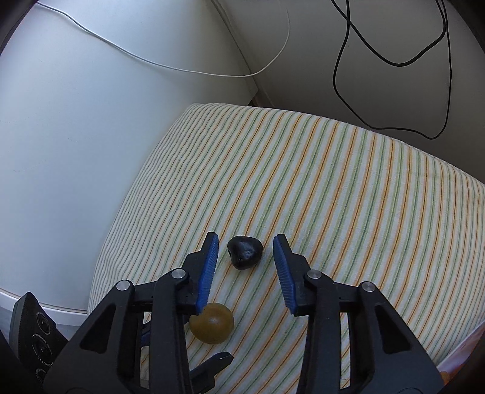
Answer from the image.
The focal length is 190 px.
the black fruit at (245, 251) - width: 0.9 in
